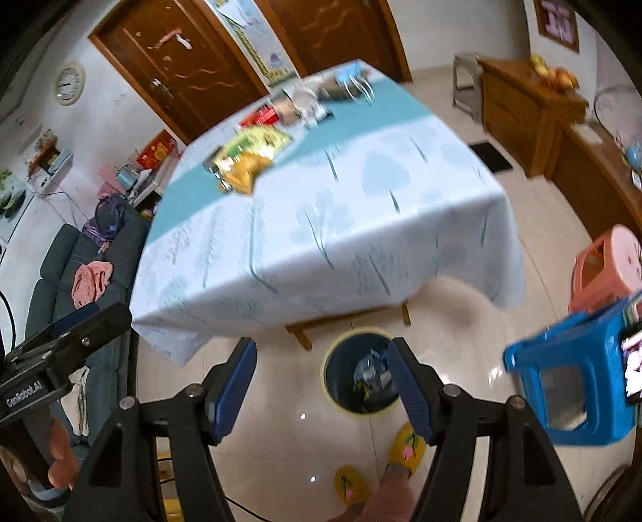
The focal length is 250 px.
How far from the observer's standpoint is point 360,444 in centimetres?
69.6

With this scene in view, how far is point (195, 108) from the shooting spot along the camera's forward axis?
1.688 metres

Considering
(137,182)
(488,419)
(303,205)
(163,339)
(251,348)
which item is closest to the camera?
(488,419)

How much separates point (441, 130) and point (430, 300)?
0.659 metres

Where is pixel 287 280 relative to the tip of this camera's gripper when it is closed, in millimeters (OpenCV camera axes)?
(-44, -32, 176)

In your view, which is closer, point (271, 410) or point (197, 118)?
point (271, 410)

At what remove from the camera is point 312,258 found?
0.908 feet

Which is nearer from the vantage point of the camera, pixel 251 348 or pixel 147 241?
pixel 251 348

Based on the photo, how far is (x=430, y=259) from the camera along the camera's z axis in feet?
1.028

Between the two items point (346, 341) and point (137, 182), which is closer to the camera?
point (346, 341)

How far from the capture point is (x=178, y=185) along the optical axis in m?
0.547

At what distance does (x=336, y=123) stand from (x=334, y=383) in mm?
639

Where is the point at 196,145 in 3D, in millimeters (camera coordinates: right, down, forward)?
(-416, -434, 655)

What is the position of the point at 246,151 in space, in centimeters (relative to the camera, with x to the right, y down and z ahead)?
(-13.5, -22.3, 38.6)

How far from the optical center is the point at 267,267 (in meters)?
0.287

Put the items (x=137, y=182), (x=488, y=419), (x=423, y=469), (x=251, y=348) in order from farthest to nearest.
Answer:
(x=137, y=182) → (x=423, y=469) → (x=251, y=348) → (x=488, y=419)

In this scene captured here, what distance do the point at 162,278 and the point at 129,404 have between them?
1.289 feet

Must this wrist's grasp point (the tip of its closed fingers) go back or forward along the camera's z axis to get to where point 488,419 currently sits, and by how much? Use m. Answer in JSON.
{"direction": "back", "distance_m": 0.068}

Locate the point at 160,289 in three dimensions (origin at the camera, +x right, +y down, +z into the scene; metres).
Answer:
(-0.289, 0.022, 0.372)

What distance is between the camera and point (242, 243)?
32.1 cm

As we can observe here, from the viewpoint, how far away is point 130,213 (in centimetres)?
151.0

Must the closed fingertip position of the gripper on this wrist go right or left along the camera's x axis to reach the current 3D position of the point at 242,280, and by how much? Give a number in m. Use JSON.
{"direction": "left", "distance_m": 0.100}

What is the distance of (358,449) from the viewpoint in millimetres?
687

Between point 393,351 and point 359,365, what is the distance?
29.42 inches

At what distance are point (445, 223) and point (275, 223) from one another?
0.209 metres

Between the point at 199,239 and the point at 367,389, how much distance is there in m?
0.681

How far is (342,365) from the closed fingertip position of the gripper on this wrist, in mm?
638
